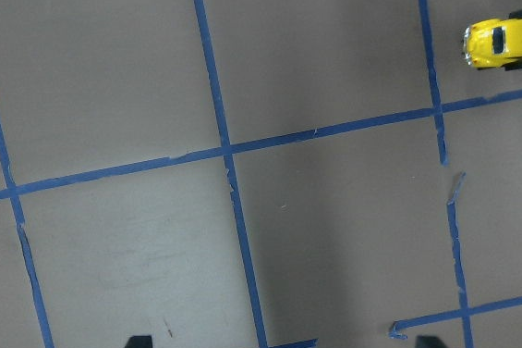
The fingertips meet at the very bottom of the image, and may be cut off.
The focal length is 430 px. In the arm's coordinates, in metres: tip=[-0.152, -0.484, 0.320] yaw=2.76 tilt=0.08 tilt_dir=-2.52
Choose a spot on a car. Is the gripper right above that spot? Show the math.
Car: at (494, 43)
Going straight down, the gripper lands at: (249, 228)
Offset right in the image ≈ 0.235 m
Offset up in the image ≈ 0.183 m
Image right, in the arm's axes = (cos(yaw), sin(yaw)) = (cos(2.76), sin(2.76)) = (-0.928, 0.372)
Image up, in the arm's axes = (-sin(yaw), cos(yaw)) = (-0.372, -0.928)
Move = offset right × image right + offset up × image up = 0.235 × (-0.928, 0.372) + 0.183 × (-0.372, -0.928) = (-0.286, -0.082) m
Target = tip + move = (-0.152, -0.484) + (-0.286, -0.082) = (-0.438, -0.566) m
Distance to move = √((-0.286)² + (-0.082)²) = 0.298 m
Lined up (within 0.02 m)? 0.298 ≥ 0.02, so no
